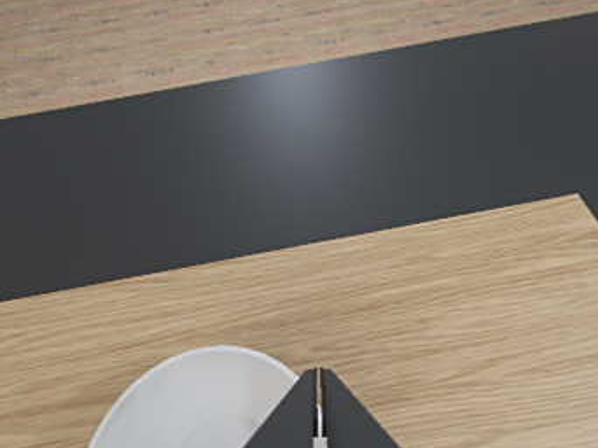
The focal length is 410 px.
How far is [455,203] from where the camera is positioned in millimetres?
320

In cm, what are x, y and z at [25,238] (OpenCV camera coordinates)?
(-22.0, 1.3, 33.8)

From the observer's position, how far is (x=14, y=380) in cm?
27.0

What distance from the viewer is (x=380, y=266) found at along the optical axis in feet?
0.963

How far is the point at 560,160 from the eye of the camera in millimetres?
336

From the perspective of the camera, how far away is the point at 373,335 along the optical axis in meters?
0.266

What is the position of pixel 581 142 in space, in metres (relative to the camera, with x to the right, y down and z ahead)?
(0.239, -0.068, 0.344)

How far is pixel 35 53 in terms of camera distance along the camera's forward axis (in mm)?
1631

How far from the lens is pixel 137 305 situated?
0.293m

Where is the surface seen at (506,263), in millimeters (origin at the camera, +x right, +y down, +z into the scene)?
(146, 28, 286)

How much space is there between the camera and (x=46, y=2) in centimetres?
186.3

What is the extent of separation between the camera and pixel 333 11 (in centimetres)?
162.7
